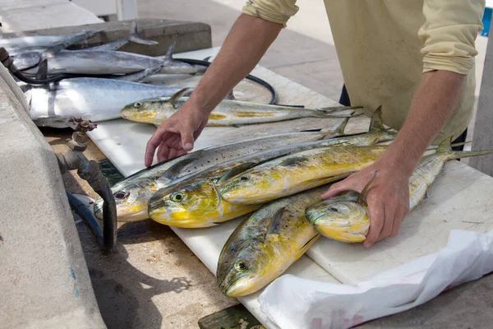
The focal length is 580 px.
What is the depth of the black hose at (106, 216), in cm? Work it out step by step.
Edges: (104, 184), (112, 247)
True size ≈ 19.9 cm
Size in the image = √((112 - 104)² + (247 - 184)²) = 64 px
Distance = focal length × true size / size in the image = 580 × 19.9 / 64 = 180.3 cm
